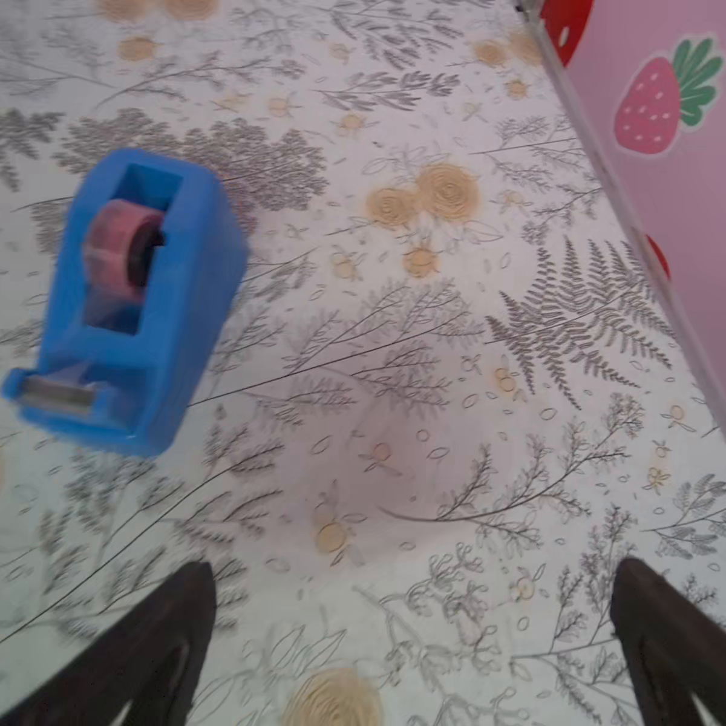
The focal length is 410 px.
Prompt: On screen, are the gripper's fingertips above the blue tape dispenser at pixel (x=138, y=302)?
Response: No.

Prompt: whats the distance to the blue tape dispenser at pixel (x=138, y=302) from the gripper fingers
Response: I'd put it at 15.6 centimeters.

